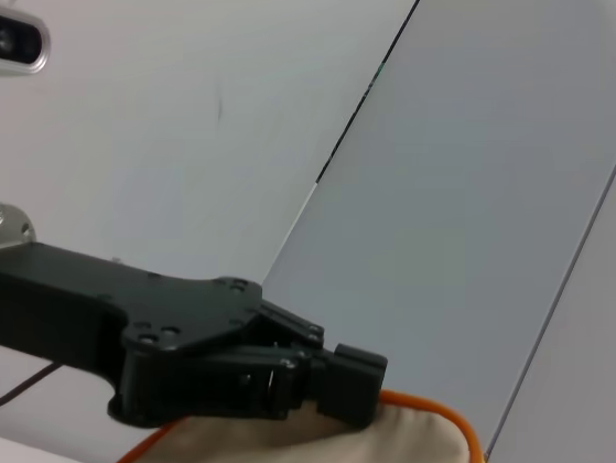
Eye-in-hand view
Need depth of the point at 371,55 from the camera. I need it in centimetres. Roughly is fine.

roughly 90cm

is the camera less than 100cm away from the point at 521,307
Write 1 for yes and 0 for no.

1

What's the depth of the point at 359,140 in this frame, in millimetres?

roughly 871mm

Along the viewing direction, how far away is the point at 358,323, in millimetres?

roughly 730mm

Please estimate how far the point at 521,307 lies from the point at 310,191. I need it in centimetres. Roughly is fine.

roughly 36cm

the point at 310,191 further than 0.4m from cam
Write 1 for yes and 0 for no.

1

